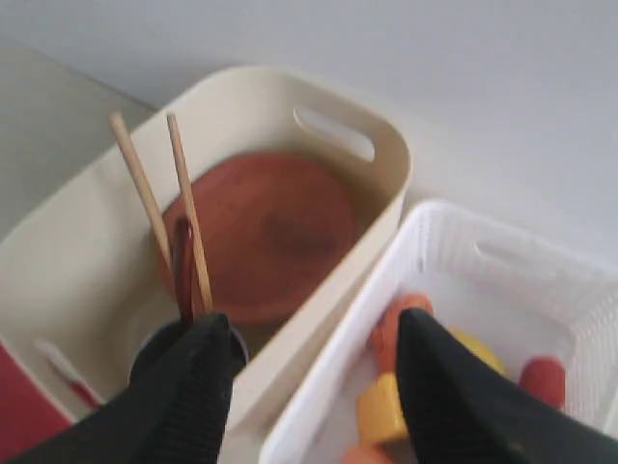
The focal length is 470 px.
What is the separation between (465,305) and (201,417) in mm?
322

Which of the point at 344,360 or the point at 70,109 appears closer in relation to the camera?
the point at 344,360

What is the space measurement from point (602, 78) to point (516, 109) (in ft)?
0.159

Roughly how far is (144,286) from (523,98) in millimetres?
316

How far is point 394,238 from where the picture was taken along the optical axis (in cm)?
30.5

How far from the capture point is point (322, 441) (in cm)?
33.6

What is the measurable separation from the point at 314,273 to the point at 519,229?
143mm

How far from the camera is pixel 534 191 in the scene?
30.4cm

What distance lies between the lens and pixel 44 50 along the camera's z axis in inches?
24.85

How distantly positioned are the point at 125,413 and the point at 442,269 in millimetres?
341

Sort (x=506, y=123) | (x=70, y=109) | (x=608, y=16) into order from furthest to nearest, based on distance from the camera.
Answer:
(x=70, y=109) → (x=506, y=123) → (x=608, y=16)

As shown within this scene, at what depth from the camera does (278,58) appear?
0.359 metres

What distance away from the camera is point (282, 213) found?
0.384 m

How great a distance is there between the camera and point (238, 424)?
0.835ft

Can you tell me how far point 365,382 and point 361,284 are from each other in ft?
0.297

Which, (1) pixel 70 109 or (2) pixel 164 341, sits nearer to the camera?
(2) pixel 164 341

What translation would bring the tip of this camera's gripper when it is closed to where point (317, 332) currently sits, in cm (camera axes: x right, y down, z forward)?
(0.4, 3.3, 14.8)

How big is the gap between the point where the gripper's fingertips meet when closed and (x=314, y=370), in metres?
0.170

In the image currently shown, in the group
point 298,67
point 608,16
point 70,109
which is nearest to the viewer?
point 608,16

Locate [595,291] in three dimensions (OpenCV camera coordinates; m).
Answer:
(0.188, 0.051, 0.314)

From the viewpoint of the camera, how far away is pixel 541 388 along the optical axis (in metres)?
0.310

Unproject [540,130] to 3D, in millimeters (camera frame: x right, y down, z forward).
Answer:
(128, -45, 263)

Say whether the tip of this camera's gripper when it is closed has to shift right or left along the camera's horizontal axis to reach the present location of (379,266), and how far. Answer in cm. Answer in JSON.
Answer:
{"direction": "right", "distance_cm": 4.3}

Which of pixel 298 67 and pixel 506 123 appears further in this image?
pixel 298 67

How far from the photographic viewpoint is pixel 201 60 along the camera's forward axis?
42.7cm

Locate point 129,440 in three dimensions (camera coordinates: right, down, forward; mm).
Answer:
(-25, 32, 67)

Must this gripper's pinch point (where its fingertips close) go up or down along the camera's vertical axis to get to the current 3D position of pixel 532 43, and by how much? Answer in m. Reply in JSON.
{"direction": "up", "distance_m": 0.113}
